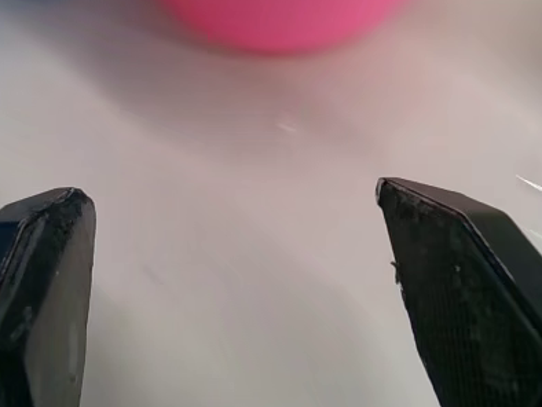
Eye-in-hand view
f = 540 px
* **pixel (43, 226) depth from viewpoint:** 70 millimetres
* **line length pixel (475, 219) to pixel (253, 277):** 70 millimetres
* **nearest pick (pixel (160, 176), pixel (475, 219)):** pixel (475, 219)
